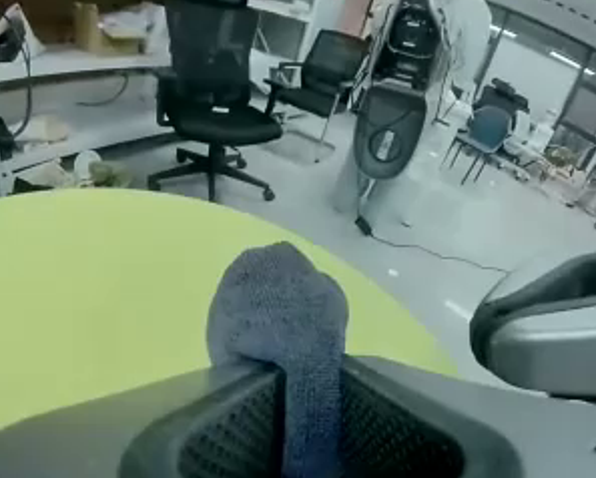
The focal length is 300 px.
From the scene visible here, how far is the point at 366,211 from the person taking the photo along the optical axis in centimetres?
188.2

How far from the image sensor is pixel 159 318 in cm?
24.0

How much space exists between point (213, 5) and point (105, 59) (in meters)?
0.654

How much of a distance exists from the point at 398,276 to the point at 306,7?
2395mm

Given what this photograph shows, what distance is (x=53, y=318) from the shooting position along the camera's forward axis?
0.208 m

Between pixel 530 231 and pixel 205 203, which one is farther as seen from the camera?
pixel 530 231

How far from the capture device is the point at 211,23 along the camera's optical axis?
4.591ft

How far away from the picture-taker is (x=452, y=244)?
201.2 cm

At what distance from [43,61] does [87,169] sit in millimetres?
573

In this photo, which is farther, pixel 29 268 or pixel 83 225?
pixel 83 225

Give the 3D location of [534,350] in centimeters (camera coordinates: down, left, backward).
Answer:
(3.9, -7.9, -8.5)

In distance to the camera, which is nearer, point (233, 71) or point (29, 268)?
point (29, 268)

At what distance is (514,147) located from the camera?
14.513 feet

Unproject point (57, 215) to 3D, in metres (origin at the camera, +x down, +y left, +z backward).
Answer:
(-0.019, 0.255, -0.277)

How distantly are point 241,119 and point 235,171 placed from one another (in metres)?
0.358

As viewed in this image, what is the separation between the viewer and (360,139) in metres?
1.460

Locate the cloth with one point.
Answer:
(279,302)

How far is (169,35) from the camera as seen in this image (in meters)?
1.331
